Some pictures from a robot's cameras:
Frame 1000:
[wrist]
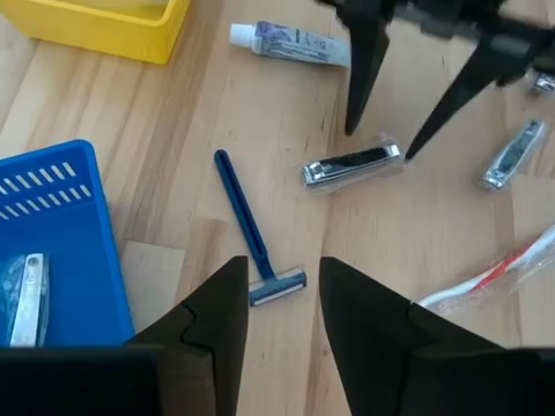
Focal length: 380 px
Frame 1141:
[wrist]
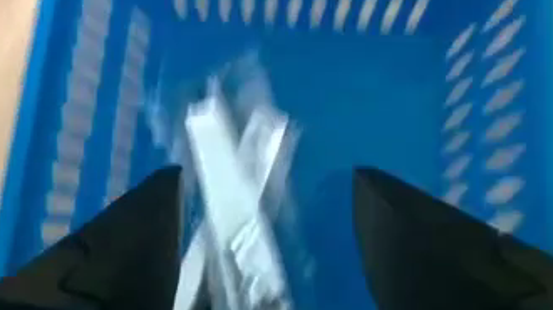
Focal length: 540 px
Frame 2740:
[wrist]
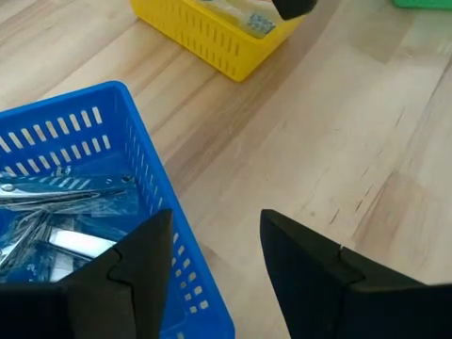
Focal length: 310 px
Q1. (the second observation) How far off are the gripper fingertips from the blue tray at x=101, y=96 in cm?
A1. 5.8 centimetres

